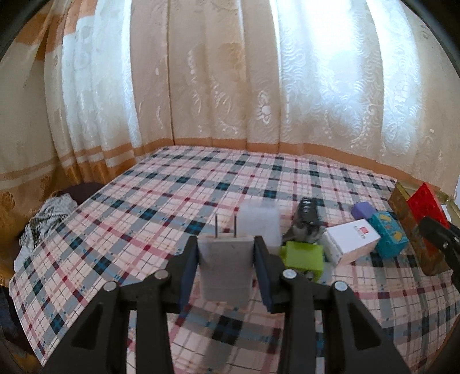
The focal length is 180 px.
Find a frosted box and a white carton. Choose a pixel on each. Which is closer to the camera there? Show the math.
Frosted box: at (260, 223), depth: about 19.5 cm
White carton: at (352, 240), depth: about 15.6 cm
Comparison: 15.6 < 19.5
Closer: white carton
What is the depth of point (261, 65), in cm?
30.5
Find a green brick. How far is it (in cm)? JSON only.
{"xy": [303, 255], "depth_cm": 14.6}
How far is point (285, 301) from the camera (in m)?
0.063
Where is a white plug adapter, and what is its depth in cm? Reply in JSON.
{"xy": [226, 266], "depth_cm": 10.7}
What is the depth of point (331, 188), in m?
0.296
